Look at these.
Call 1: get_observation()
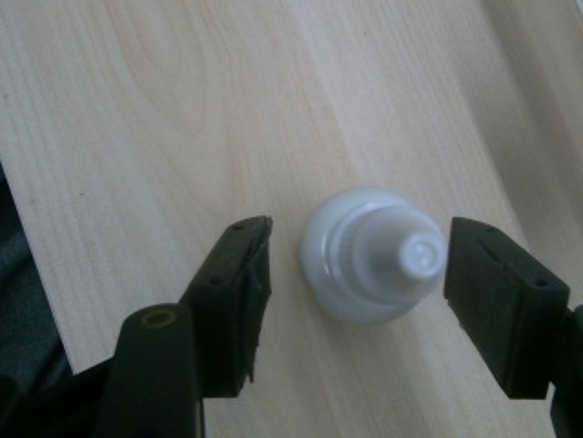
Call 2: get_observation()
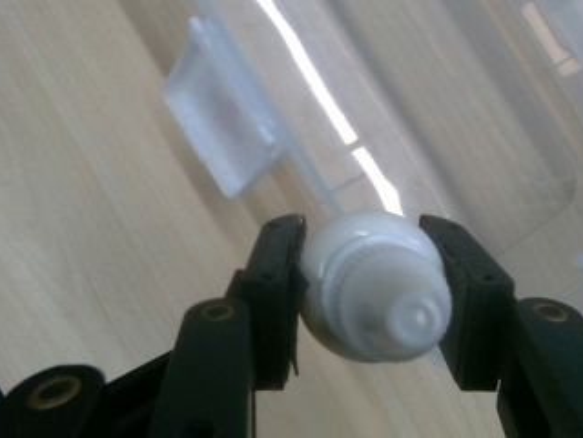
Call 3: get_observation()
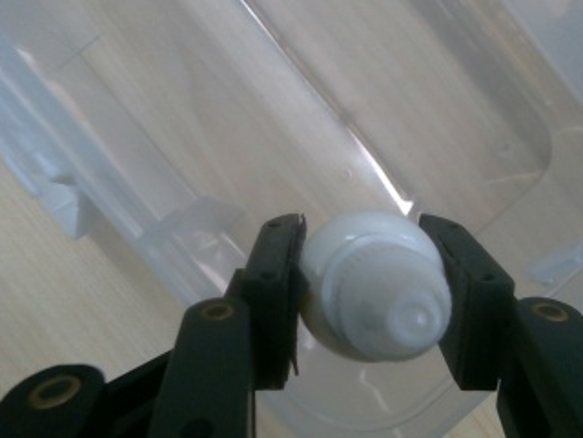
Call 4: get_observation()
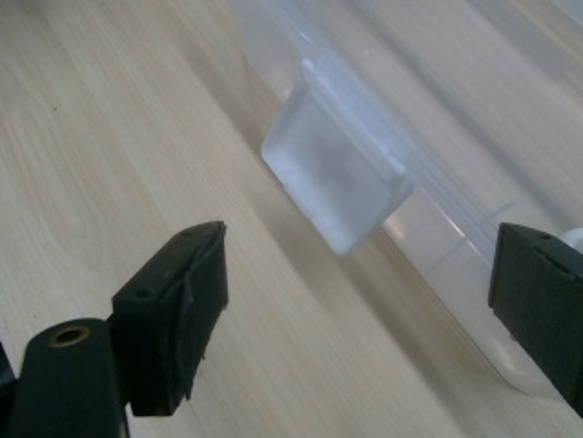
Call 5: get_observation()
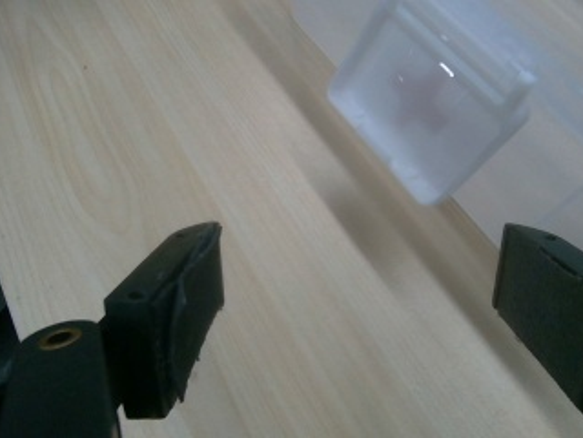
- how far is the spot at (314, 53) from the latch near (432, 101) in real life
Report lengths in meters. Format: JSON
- {"result_m": 0.128}
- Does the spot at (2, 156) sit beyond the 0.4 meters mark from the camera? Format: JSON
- {"result": false}
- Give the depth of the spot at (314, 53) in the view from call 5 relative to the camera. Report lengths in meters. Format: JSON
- {"result_m": 0.245}
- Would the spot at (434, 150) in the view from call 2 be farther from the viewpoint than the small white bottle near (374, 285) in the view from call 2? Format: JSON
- {"result": true}
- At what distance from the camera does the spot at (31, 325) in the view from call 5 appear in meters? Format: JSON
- {"result_m": 0.193}
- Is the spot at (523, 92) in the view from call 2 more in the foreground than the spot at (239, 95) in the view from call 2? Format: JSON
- {"result": false}
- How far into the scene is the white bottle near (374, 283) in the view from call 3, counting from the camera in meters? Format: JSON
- {"result_m": 0.073}
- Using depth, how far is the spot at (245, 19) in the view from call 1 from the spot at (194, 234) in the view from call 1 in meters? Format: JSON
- {"result_m": 0.076}
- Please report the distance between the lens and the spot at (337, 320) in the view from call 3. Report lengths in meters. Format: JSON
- {"result_m": 0.076}
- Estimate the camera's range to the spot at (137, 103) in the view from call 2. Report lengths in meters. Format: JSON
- {"result_m": 0.261}
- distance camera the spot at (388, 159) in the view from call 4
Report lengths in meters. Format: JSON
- {"result_m": 0.138}
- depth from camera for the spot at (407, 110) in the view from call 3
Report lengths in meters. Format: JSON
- {"result_m": 0.217}
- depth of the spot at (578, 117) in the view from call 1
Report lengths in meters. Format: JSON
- {"result_m": 0.137}
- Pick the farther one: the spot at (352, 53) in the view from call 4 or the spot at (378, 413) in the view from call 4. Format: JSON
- {"result": "spot at (352, 53) in the view from call 4"}
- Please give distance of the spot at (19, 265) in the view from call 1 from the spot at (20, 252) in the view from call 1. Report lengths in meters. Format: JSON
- {"result_m": 0.007}
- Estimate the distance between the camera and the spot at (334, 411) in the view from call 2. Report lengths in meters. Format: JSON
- {"result_m": 0.253}
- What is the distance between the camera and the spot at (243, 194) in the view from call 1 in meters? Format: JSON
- {"result_m": 0.134}
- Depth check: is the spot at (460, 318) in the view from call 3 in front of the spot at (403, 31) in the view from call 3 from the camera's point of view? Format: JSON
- {"result": true}
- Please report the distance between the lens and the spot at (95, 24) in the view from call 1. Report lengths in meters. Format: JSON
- {"result_m": 0.138}
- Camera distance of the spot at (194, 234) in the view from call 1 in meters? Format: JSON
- {"result_m": 0.133}
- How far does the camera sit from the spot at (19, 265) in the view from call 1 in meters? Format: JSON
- {"result_m": 0.208}
